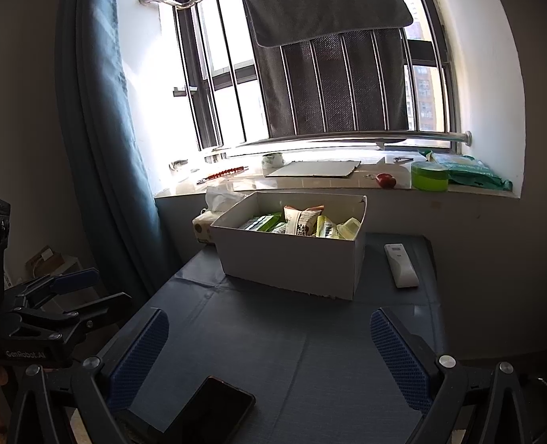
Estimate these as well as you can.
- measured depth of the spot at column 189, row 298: 18 inches.
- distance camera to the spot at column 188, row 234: 33 inches.
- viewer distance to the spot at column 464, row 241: 19 inches.
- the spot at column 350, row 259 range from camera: 14 inches.
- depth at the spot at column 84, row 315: 4 inches.
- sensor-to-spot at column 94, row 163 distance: 25 inches.
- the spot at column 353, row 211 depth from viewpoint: 21 inches.
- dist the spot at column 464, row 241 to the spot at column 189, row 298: 27 inches.
